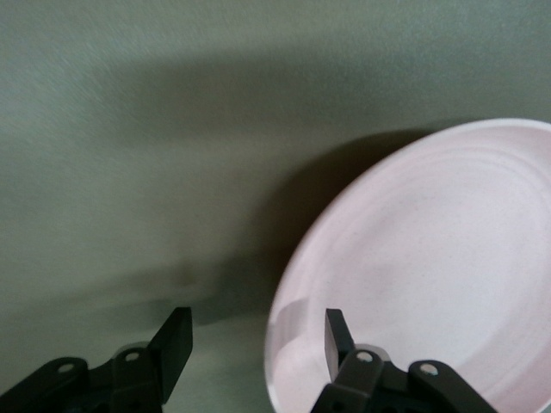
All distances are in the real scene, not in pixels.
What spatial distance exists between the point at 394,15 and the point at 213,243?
12.4 centimetres

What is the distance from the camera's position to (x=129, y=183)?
0.14 meters

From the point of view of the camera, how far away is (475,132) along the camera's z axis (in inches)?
5.83

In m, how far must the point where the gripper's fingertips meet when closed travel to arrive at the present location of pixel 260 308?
0.01

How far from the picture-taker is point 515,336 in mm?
206

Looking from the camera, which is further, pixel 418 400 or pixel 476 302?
pixel 476 302

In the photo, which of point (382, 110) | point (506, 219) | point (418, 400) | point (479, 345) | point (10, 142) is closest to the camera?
point (418, 400)

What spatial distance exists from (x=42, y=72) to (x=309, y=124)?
10.2 cm

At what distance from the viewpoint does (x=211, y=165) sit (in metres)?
0.14

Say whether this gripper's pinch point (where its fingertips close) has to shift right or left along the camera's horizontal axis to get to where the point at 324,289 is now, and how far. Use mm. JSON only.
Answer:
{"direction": "right", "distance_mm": 33}

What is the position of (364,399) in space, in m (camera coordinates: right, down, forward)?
(0.023, 0.050, 0.087)

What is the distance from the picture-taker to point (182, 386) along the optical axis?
17.7 cm

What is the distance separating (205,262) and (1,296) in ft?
0.28

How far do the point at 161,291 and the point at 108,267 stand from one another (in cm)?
2.6

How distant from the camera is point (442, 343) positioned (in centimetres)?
19.9

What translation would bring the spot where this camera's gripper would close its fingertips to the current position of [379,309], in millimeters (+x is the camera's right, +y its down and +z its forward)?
(65, -8, 17)

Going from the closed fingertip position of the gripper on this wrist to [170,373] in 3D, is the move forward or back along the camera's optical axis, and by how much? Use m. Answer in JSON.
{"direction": "back", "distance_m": 0.034}

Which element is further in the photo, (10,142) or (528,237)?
(528,237)

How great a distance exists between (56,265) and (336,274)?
127 millimetres

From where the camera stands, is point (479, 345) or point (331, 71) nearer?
point (331, 71)

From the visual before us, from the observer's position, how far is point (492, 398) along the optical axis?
0.21m

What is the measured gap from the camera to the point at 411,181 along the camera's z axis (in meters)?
0.16

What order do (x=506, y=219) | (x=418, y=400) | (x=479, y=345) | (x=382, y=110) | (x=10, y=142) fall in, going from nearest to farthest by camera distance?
(x=418, y=400) < (x=10, y=142) < (x=382, y=110) < (x=506, y=219) < (x=479, y=345)

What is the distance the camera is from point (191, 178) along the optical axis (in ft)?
0.46

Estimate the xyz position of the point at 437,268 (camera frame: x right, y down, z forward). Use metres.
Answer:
(0.087, 0.031, 0.180)

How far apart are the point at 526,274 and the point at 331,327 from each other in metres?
0.14

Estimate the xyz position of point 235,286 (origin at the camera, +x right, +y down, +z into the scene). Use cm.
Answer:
(-2.1, 3.8, 16.3)
